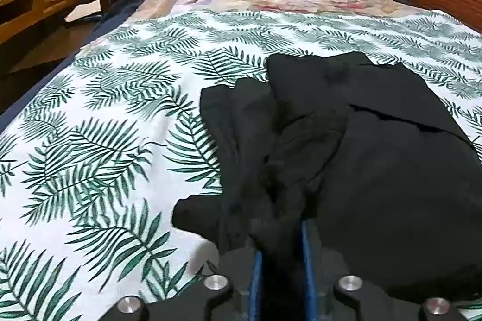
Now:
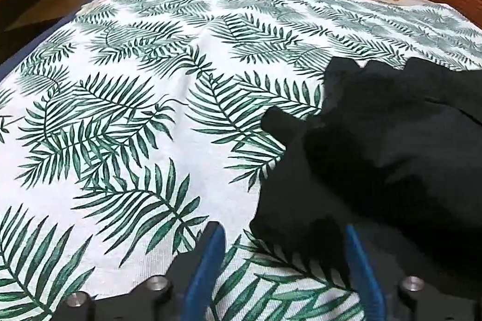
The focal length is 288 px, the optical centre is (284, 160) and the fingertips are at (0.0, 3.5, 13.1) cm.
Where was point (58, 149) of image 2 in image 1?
[55, 191]
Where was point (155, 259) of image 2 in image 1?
[125, 286]
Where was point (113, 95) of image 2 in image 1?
[103, 139]
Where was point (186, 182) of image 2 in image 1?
[157, 219]
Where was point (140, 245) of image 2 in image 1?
[114, 275]
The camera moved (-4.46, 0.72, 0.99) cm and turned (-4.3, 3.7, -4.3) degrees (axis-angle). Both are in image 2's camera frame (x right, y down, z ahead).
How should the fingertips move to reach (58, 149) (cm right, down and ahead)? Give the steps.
Same point in image 1: (55, 191)
Lens distortion: too large to triangulate
Depth by eye: about 18.5 cm
Right of the camera: about -18.9 cm
Down from the camera: about -0.9 cm
Offset = (right, down, depth) - fingertips = (-18.9, -0.9, 18.5) - (0.0, 3.5, 13.1) = (-18.9, -4.4, 5.4) cm
Between the fingers? no
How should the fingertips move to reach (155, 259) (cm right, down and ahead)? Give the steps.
Same point in image 1: (125, 286)
Lens distortion: too large to triangulate
Depth by eye: about 13.9 cm
Right of the camera: about -7.0 cm
Down from the camera: about 5.4 cm
Offset = (right, down, depth) - fingertips = (-7.0, 5.4, 13.9) - (0.0, 3.5, 13.1) = (-7.0, 1.9, 0.8) cm
Between the fingers? no
